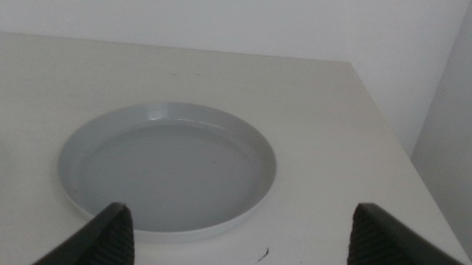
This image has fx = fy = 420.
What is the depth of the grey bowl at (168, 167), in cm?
38.2
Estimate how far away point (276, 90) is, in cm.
55.6
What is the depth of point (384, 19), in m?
0.621
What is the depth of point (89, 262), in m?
0.084
